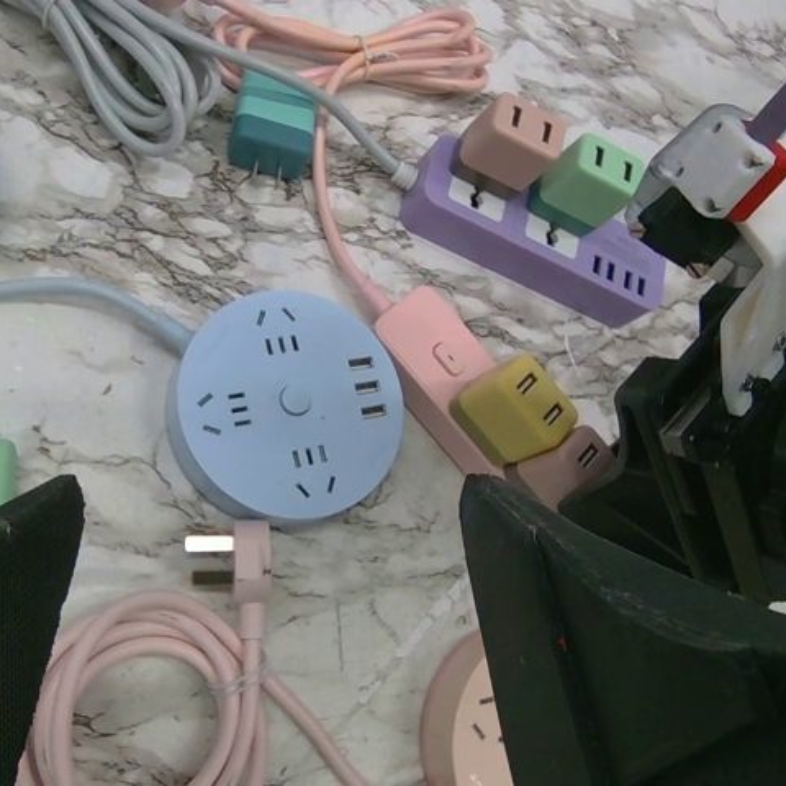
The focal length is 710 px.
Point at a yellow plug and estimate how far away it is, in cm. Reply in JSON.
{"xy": [514, 410], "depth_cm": 30.9}
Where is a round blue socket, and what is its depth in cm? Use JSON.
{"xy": [287, 408], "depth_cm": 31.9}
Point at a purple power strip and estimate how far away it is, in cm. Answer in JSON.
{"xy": [601, 274], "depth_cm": 40.1}
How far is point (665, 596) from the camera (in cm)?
8.3
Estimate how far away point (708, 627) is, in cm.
7.0
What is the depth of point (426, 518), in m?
0.360
